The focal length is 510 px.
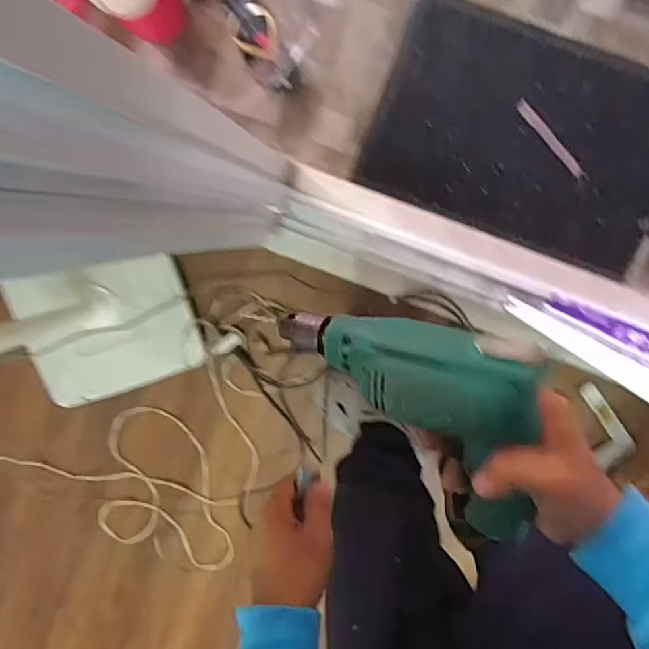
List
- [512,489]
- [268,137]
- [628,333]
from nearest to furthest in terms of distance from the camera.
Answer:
[512,489] < [628,333] < [268,137]

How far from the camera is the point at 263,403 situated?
1.19 meters

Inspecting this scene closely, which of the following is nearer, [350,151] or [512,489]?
[512,489]

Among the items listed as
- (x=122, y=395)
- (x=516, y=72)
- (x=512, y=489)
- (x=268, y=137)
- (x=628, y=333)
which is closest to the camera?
(x=512, y=489)

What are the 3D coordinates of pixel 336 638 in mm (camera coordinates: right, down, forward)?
(14, 357, 595)

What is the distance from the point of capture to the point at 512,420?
31.5cm

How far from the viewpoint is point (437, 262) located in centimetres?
104.2

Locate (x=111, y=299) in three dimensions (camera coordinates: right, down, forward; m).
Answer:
(-0.454, -0.054, 1.107)

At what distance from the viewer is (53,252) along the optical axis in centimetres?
49.4

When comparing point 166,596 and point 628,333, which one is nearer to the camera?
point 628,333

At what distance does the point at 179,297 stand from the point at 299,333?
804 mm

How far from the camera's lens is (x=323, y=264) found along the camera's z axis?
1.02m

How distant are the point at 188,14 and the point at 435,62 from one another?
0.51 metres

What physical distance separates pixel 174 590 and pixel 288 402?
0.57 m

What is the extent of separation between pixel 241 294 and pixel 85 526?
71.9cm

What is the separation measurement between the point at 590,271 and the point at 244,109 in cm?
79.6

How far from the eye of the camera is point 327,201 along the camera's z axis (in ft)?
3.41

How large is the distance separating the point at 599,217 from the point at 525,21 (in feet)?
1.40

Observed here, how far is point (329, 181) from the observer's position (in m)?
1.03

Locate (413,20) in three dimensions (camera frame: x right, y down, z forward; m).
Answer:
(0.175, -0.597, 0.991)

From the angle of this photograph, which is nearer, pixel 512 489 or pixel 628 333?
pixel 512 489

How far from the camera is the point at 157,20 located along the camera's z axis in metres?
1.01

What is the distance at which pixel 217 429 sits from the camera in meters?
1.23
